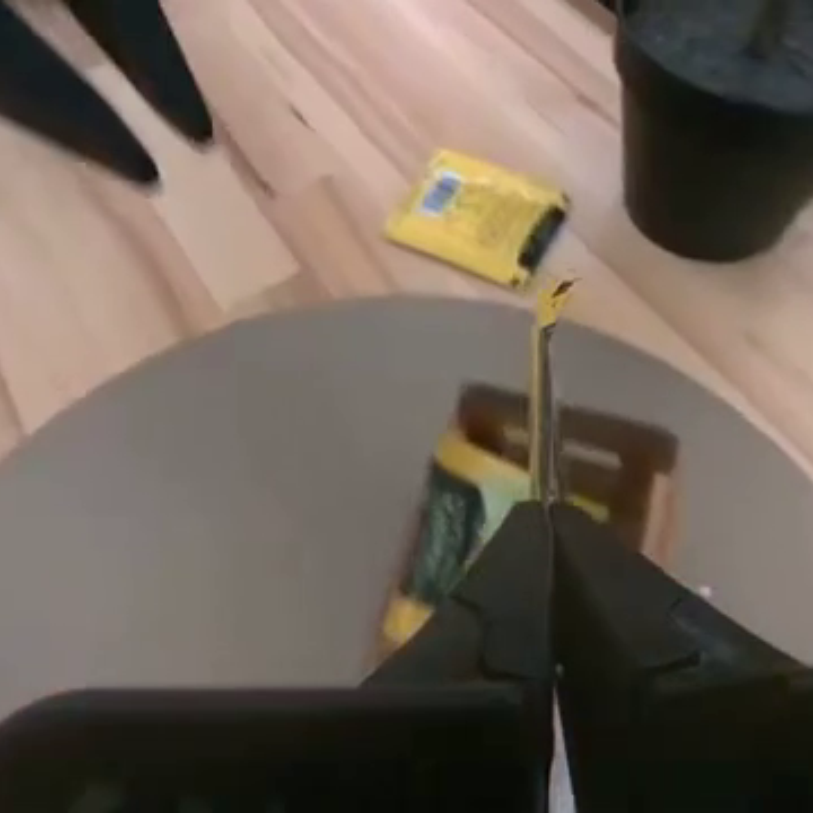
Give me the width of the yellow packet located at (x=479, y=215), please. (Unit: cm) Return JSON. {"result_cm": 7.3}
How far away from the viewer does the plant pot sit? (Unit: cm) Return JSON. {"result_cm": 28.0}
